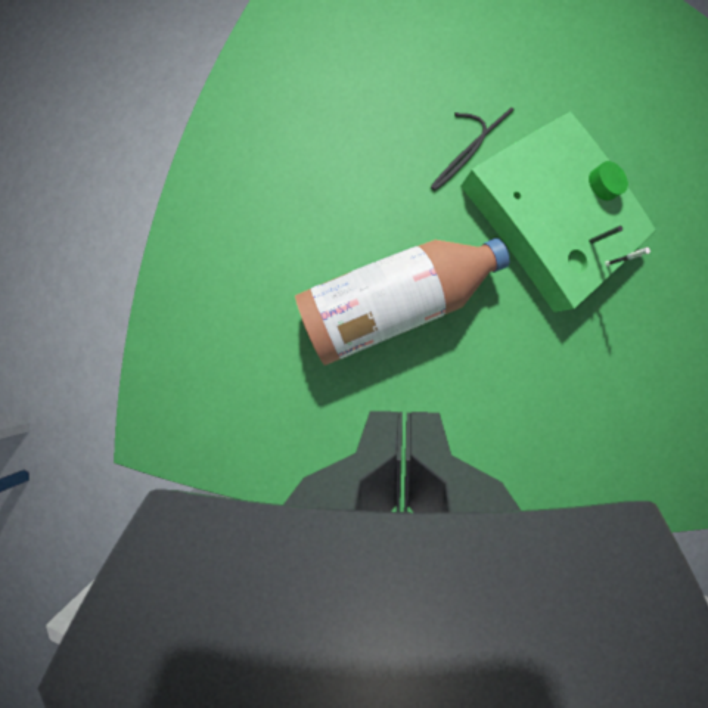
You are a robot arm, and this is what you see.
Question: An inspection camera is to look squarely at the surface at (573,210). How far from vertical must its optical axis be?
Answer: 0 deg

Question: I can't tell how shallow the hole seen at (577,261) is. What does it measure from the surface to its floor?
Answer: 12 millimeters

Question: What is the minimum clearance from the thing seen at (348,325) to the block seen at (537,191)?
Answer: 24 millimeters

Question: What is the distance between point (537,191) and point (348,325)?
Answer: 231 millimeters

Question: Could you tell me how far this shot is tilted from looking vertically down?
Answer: 1 deg

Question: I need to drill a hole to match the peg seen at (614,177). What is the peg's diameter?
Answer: 39 millimeters

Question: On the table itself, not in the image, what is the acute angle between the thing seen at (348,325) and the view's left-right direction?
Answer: 23 deg

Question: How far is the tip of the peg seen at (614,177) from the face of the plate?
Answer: 22 millimeters

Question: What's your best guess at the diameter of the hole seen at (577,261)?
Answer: 25 millimeters

